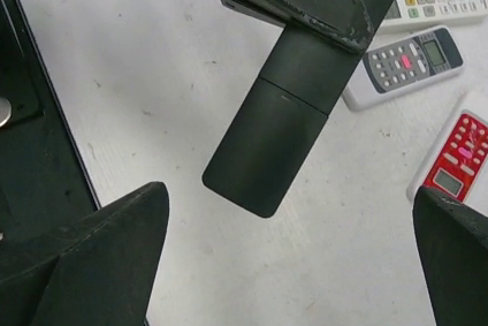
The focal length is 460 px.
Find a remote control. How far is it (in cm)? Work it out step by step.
Pixel: (401, 68)
Endpoints: (391, 44), (408, 93)
Apparent span = sqrt((408 - 391)^2 + (93 - 44)^2) = 52 px
Actual span: about 5.2 cm
Depth = focal length * actual span / apparent span = 460 * 5.2 / 52 = 46.0 cm
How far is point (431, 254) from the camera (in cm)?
13.0
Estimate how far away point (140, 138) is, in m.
0.408
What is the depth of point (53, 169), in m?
0.390
